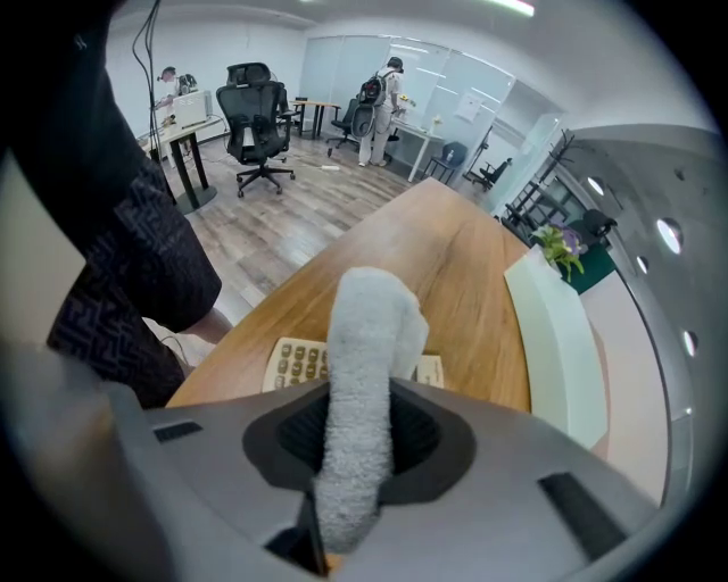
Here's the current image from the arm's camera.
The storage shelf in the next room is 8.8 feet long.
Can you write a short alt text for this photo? A wrist-camera view of a gripper with a fuzzy grey cloth over a wooden surface, with people and office furniture in the background.
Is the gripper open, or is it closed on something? Closed on something
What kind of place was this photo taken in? It was taken in an office with a wood-look floor, wheeled chairs and glass partitions.
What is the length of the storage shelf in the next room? 8.8 feet
how far away is the rolled grey cloth at (x=362, y=374) from the spot at (x=453, y=367) Around 0.121m, point to point.
